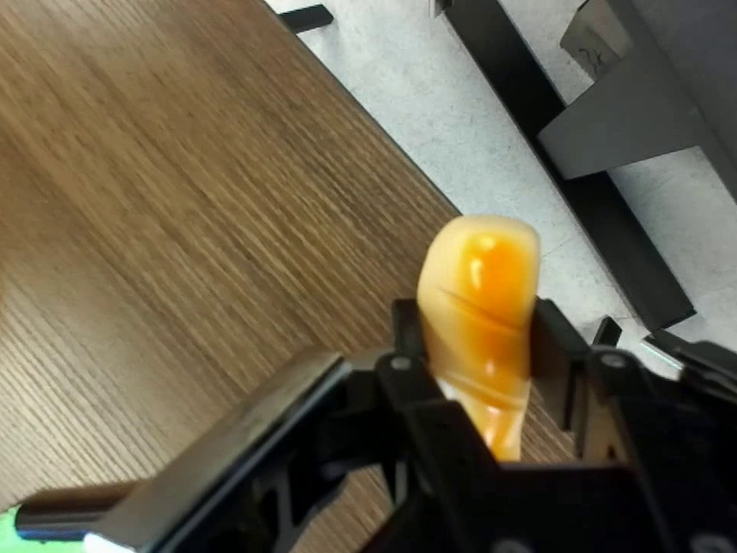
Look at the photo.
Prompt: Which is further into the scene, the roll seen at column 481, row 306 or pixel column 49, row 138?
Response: Pixel column 49, row 138

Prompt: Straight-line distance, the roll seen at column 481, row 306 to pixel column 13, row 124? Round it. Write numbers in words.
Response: Twenty centimetres

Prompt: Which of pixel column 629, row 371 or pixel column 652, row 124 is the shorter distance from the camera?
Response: Pixel column 629, row 371

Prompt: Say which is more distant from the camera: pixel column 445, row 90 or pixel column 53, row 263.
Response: Pixel column 445, row 90

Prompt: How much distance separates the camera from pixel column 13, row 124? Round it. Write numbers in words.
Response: Twenty-three centimetres

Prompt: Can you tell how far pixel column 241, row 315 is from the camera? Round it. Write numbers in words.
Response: Twenty-two centimetres

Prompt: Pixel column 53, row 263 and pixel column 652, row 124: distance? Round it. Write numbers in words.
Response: Thirty-eight centimetres

